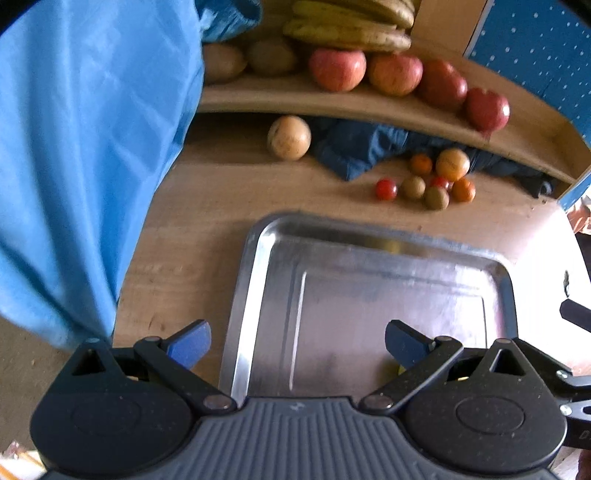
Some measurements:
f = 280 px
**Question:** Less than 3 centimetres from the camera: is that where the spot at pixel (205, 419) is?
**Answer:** nope

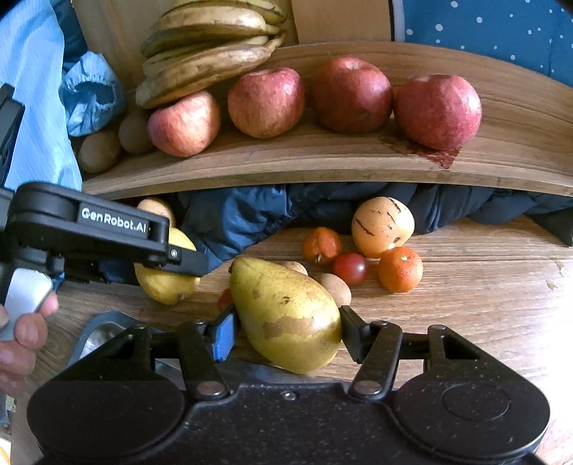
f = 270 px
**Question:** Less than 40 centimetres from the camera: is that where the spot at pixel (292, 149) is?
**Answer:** yep

